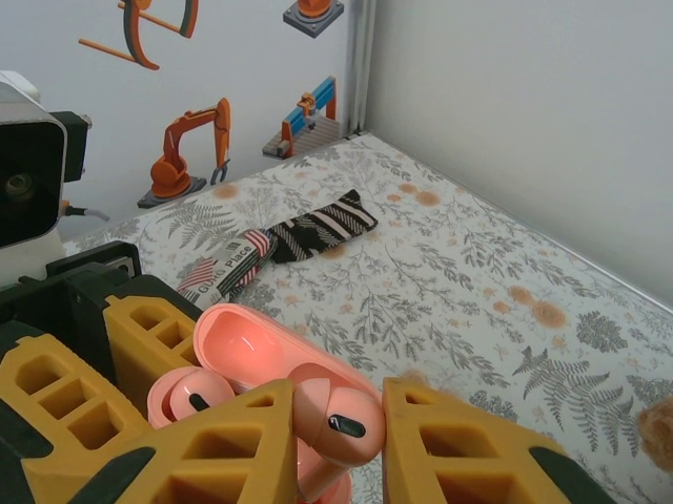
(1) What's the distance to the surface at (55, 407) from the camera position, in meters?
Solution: That's 0.108m.
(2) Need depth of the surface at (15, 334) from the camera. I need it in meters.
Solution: Around 0.120m.
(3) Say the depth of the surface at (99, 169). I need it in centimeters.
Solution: 62.8cm from the camera.
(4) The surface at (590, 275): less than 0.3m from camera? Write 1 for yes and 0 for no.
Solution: 0
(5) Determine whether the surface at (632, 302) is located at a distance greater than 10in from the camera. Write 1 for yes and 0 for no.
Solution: 1
